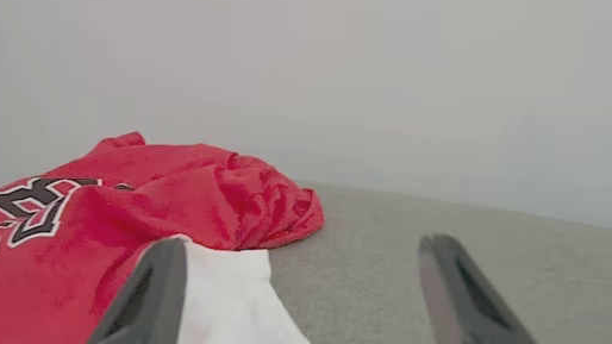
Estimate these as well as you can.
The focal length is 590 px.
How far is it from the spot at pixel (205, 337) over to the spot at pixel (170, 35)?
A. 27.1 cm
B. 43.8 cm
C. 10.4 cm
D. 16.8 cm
B
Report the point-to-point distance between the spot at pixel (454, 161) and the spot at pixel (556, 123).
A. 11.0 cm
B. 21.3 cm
A
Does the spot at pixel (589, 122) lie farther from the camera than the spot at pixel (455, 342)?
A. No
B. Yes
B
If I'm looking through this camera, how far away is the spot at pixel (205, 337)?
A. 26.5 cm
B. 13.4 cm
A
